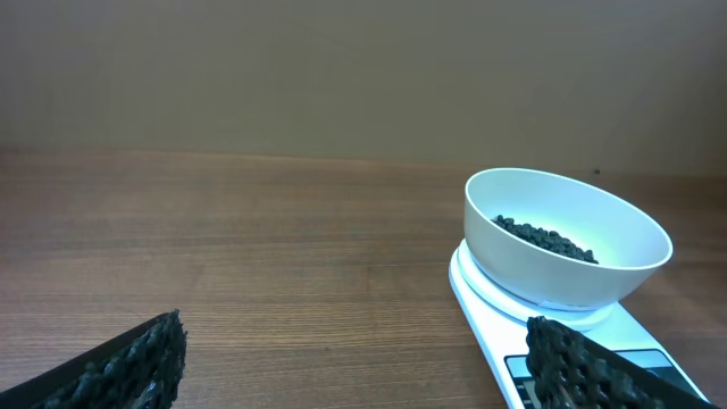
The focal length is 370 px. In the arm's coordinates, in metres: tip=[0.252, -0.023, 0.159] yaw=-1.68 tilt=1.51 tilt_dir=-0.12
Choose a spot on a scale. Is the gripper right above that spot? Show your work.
Scale: pixel (498, 311)
Going straight down, the gripper lands: below the image
Offset right in the image: about 0.128 m
Offset up in the image: about 0.162 m
Image right, in the arm's axes = (cos(yaw), sin(yaw)) = (cos(-1.68), sin(-1.68)) = (-0.109, -0.994)
Image up, in the arm's axes = (-sin(yaw), cos(yaw)) = (0.994, -0.109)
Move = offset right * image right + offset up * image up = 0.128 * (-0.109, -0.994) + 0.162 * (0.994, -0.109) = (0.147, -0.145) m
Target = tip + move = (0.252, -0.023) + (0.147, -0.145) = (0.399, -0.168) m
Distance to move = sqrt(0.147^2 + (-0.145)^2) = 0.206 m
Lined up (within 0.02 m)? 0.206 >= 0.02, so no
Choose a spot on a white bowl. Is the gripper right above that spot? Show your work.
White bowl: pixel (549, 200)
Going straight down, the gripper lands: below the image
Offset right in the image: about 0.208 m
Offset up in the image: about 0.279 m
Image right, in the arm's axes = (cos(yaw), sin(yaw)) = (cos(-1.68), sin(-1.68)) = (-0.109, -0.994)
Image up, in the arm's axes = (-sin(yaw), cos(yaw)) = (0.994, -0.109)
Move = offset right * image right + offset up * image up = 0.208 * (-0.109, -0.994) + 0.279 * (0.994, -0.109) = (0.255, -0.237) m
Target = tip + move = (0.252, -0.023) + (0.255, -0.237) = (0.507, -0.260) m
Distance to move = sqrt(0.255^2 + (-0.237)^2) = 0.348 m
Lined up (within 0.02 m)? 0.348 >= 0.02, so no
